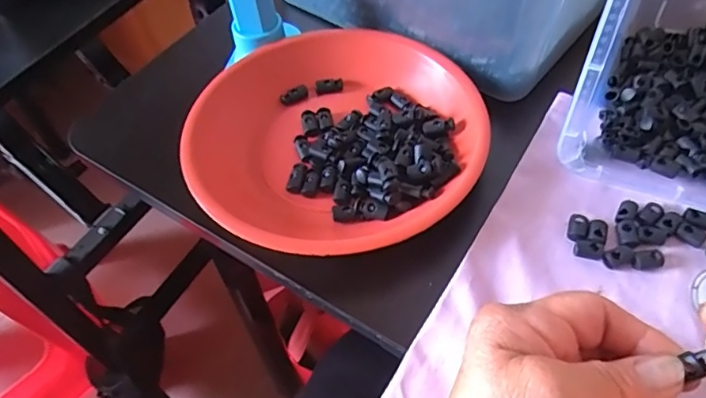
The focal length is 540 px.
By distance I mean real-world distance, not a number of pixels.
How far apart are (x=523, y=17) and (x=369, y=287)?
0.188 meters

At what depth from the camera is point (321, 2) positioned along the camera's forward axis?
17.84 inches

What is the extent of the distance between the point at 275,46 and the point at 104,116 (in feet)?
0.488

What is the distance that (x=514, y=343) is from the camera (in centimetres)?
20.5

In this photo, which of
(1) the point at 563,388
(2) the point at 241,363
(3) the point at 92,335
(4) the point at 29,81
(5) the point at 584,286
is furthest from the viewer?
(2) the point at 241,363

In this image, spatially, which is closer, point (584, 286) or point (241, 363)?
point (584, 286)

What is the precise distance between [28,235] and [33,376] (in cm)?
26.1

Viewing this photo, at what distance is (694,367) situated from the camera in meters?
0.211

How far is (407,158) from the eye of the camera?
33.3 cm

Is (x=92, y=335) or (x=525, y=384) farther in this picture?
(x=92, y=335)

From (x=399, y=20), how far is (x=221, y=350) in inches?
33.77

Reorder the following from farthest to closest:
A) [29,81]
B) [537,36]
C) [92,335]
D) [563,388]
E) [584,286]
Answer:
[92,335] → [29,81] → [537,36] → [584,286] → [563,388]

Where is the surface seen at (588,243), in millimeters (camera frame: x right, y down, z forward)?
(134, 25, 307)

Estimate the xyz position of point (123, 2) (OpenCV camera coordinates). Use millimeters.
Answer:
(-218, -186, 511)

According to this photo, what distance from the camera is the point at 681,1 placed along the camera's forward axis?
382mm

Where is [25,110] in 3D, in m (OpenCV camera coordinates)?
(-0.334, -0.090, 0.550)

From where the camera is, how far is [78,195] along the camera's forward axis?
627mm

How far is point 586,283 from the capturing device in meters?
0.300

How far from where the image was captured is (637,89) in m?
0.357

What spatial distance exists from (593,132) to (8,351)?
1.294 meters

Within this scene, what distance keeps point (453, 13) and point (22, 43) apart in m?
0.411

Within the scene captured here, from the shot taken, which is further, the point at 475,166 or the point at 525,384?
the point at 475,166

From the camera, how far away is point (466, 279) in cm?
30.1
